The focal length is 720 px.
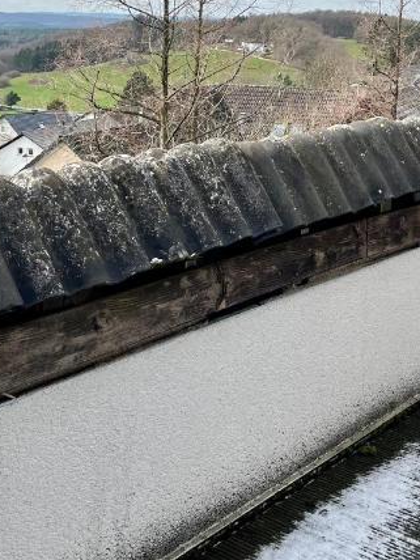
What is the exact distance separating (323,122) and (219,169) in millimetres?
18649

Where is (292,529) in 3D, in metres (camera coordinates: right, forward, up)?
(0.28, 2.50, -0.80)

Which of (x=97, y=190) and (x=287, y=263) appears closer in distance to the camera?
(x=97, y=190)

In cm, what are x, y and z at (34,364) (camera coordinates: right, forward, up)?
(-42, 184, -19)

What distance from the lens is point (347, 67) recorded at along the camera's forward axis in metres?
23.6

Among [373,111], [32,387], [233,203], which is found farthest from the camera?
[373,111]

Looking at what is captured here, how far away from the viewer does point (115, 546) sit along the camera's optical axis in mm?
2228

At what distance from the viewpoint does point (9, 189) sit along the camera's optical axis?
5.95ft

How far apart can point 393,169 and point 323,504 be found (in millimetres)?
1268

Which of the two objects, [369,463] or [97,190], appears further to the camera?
[369,463]

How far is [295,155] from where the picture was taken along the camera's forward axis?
8.26ft

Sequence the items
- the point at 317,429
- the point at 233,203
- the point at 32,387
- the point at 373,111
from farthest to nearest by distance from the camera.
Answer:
1. the point at 373,111
2. the point at 317,429
3. the point at 233,203
4. the point at 32,387

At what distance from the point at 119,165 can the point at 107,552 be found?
3.58 feet

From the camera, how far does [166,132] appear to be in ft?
50.4

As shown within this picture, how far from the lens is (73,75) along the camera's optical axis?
50.7 feet

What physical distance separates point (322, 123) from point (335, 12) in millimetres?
7446

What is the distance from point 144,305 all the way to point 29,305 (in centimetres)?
42

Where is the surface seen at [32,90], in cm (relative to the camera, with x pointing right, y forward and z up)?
(-413, 1674, 441)

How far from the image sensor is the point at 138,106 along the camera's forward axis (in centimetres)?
1619

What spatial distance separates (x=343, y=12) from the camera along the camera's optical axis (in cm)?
2417

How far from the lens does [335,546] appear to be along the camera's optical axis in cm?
241

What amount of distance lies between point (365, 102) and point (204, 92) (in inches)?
253

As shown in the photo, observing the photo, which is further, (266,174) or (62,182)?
(266,174)
